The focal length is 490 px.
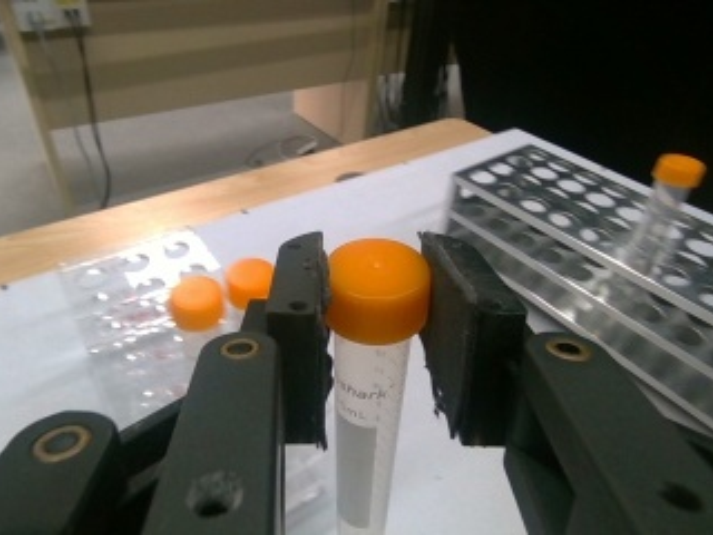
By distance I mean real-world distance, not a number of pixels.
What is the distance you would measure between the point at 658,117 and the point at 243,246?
1.02 metres

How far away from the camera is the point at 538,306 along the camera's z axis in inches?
14.03

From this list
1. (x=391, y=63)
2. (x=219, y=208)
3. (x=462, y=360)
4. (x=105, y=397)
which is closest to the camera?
(x=462, y=360)

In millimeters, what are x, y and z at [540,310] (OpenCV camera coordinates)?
(134, 32, 366)

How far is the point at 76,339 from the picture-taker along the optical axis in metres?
0.31

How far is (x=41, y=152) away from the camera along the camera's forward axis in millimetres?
1925

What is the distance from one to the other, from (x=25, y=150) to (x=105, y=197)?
2.077ft

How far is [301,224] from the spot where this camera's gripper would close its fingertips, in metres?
0.33

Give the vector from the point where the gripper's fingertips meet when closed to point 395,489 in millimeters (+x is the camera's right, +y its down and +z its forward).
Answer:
(18, 113, 140)

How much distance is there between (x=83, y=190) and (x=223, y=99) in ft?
2.05

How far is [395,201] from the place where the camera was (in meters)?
0.48

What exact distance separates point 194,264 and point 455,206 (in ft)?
0.71

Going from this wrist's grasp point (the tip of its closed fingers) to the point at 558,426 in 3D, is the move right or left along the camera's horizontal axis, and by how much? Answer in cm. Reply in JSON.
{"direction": "right", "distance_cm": 2.3}

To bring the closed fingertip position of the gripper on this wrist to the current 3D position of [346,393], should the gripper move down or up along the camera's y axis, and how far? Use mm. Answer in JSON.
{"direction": "down", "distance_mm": 28}

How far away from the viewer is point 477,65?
145.8 centimetres

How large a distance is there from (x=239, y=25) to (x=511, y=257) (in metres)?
1.39

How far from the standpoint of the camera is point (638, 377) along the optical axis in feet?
1.06

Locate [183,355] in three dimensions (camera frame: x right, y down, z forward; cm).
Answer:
(-8.1, 4.1, 22.1)

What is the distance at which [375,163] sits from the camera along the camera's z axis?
0.58 metres

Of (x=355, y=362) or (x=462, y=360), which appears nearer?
(x=462, y=360)

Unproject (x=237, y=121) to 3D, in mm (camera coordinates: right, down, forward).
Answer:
(-564, -687, 2242)

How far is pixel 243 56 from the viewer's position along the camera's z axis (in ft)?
4.97

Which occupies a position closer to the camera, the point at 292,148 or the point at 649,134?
the point at 649,134

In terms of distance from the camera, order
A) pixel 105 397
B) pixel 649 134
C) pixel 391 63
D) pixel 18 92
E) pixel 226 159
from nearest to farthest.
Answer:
1. pixel 105 397
2. pixel 649 134
3. pixel 391 63
4. pixel 226 159
5. pixel 18 92

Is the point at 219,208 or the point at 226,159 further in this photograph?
the point at 226,159

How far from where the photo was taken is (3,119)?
7.079ft

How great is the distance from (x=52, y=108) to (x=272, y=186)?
3.747 feet
